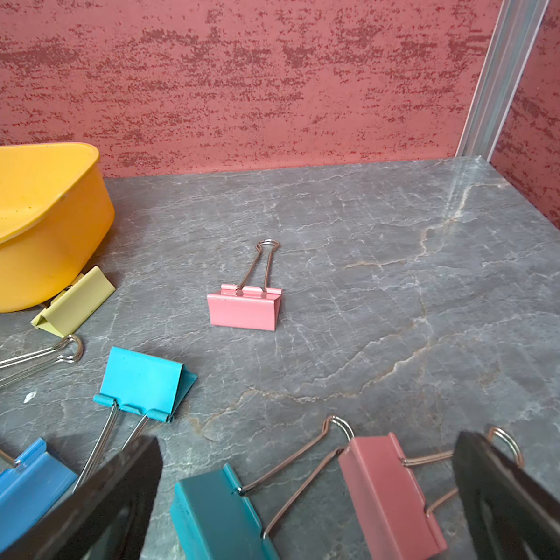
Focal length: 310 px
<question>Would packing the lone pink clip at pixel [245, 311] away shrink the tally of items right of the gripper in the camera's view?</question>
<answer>No</answer>
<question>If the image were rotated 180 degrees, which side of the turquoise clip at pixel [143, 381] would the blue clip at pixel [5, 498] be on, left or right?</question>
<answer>Right</answer>
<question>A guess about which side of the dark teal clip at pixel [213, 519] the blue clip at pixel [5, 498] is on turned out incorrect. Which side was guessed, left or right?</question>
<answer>Right</answer>
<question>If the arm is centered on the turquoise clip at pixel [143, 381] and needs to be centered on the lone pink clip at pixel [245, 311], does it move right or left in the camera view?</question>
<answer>Right</answer>
